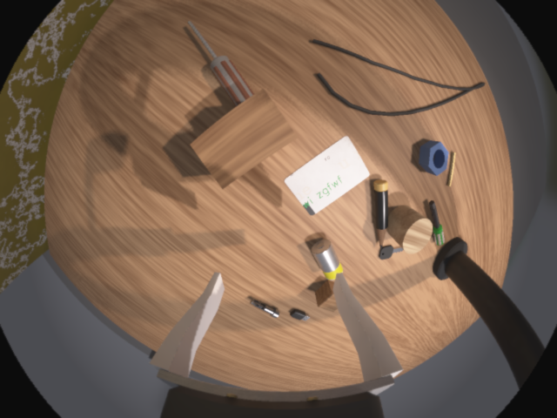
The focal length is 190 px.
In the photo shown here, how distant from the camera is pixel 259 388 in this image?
0.502 meters

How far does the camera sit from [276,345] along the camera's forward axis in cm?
33.2

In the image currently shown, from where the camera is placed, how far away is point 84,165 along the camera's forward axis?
18.5 centimetres

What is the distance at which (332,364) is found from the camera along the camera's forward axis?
0.393 metres

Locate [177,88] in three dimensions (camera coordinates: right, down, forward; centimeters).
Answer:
(-11.5, -13.6, 15.9)

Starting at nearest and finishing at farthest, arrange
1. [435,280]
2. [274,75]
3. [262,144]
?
[262,144], [274,75], [435,280]

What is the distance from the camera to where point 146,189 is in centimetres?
20.4

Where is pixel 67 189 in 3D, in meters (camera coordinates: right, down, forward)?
(-0.419, -0.039, 0.198)

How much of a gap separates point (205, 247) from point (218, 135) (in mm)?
164

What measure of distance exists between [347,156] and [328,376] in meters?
0.687

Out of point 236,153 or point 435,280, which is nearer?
point 236,153

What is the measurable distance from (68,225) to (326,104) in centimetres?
55.2

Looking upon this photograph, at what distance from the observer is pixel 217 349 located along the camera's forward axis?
352 mm

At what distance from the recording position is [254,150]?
12.5 cm

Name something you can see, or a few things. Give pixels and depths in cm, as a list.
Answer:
- cylinder (409, 228): 17.5 cm
- plug (299, 314): 27.3 cm
- marker (381, 209): 19.7 cm
- battery (326, 259): 20.9 cm
- block (243, 138): 12.1 cm
- card (327, 176): 19.9 cm

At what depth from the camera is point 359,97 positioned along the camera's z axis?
165mm

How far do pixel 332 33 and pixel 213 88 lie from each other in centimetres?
14.6

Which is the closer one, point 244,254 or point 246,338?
point 244,254
